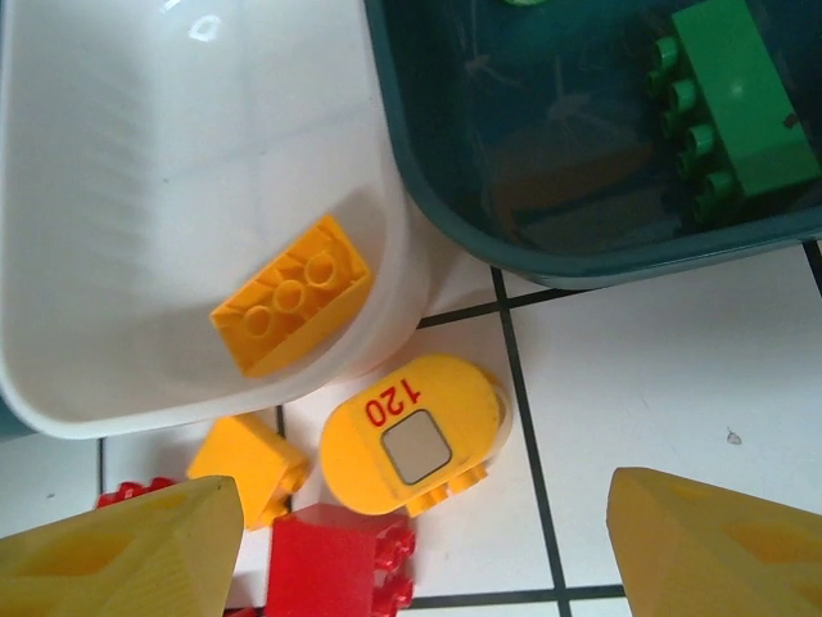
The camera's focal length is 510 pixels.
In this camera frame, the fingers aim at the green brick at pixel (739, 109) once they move up.
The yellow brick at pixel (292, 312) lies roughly 115 millimetres from the fingertips.
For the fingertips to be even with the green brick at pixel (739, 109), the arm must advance 86 millimetres.
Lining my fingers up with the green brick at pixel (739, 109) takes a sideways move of 91 millimetres right.
